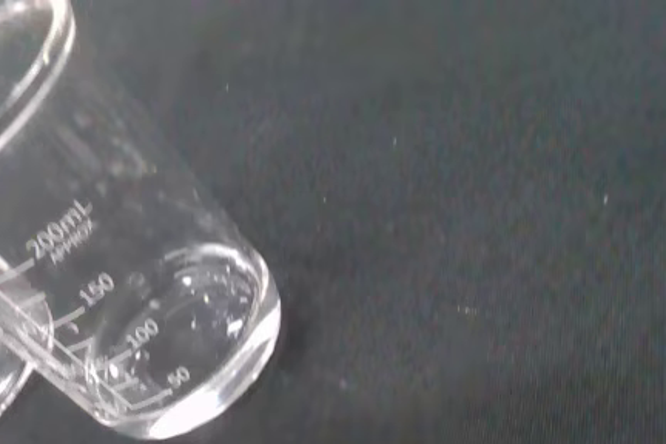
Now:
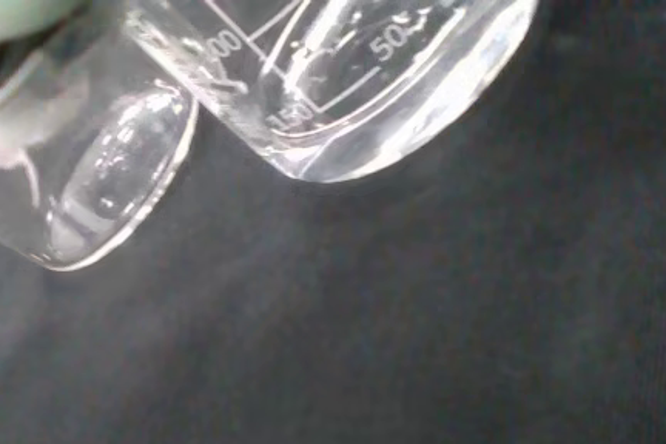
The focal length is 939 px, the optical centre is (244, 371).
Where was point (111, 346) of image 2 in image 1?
out of view
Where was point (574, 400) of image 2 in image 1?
out of view
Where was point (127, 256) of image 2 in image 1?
out of view
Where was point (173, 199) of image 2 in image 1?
[16, 415]
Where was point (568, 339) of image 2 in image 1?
out of view
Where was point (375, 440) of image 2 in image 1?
out of view
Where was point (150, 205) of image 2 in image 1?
out of view
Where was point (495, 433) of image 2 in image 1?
out of view
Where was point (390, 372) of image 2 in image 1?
out of view
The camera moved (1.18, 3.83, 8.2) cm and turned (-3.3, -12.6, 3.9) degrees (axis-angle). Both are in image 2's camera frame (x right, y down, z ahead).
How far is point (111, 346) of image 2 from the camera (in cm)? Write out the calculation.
In image 1: out of view, so can't triangulate
Estimated depth ≈ 20.3 cm
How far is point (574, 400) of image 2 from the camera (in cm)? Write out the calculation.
In image 1: out of view, so can't triangulate
Estimated depth ≈ 11.6 cm
